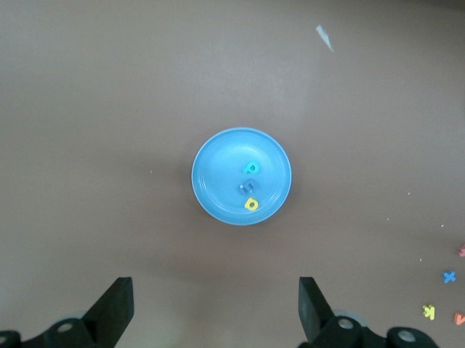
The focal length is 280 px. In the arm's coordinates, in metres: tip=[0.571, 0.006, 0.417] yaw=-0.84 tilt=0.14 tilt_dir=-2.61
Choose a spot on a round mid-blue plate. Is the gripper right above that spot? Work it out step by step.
Round mid-blue plate: pixel (241, 168)
Going straight down, the gripper lands at: (235, 161)
Error right in the picture ~ 0.013 m
Error up in the picture ~ -0.014 m
Picture right, in the arm's axes = (cos(yaw), sin(yaw)) = (cos(-0.84), sin(-0.84)) = (0.667, -0.745)
Picture up, in the arm's axes = (-sin(yaw), cos(yaw)) = (0.745, 0.667)
Move = error right * picture right + error up * picture up = 0.013 * (0.667, -0.745) + (-0.014) * (0.745, 0.667) = (-0.002, -0.019) m
Target = tip + move = (0.571, 0.006) + (-0.002, -0.019) = (0.569, -0.013) m
Distance to move = sqrt((-0.002)**2 + (-0.019)**2) = 0.019 m
Lined up (within 0.02 m)? 0.019 < 0.02, so yes
